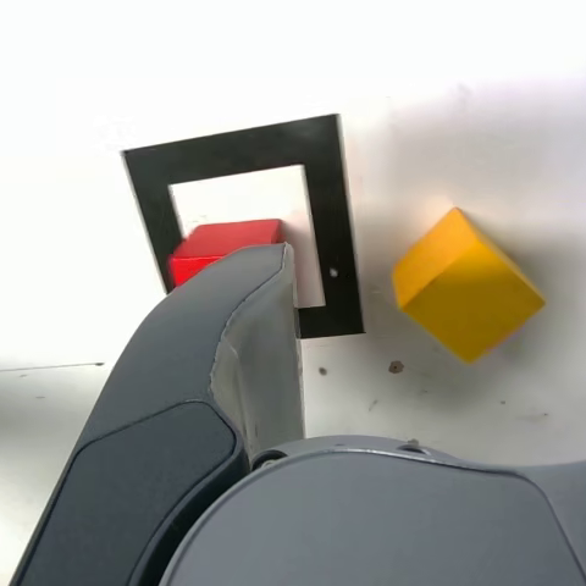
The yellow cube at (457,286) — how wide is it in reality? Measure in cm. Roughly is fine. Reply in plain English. About 5 centimeters.
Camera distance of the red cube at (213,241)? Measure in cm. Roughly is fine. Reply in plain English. About 20 centimeters.
